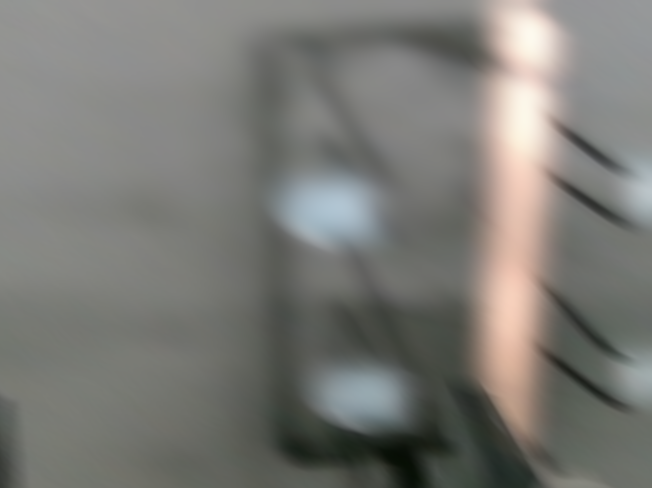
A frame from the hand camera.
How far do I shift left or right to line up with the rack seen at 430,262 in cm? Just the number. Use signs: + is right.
9.0
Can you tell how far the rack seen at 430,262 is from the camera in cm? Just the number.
40.0
